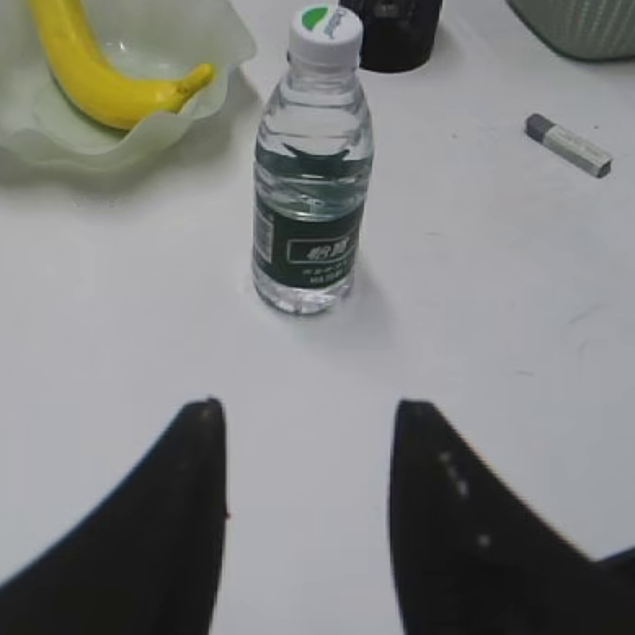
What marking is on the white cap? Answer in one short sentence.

The white cap has a green shape with some writing on it.

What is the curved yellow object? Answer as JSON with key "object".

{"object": "banana"}

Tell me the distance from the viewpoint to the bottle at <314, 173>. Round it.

The bottle at <314, 173> lies at roughly 15 in from the camera.

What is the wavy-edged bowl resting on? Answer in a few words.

A white tabletop

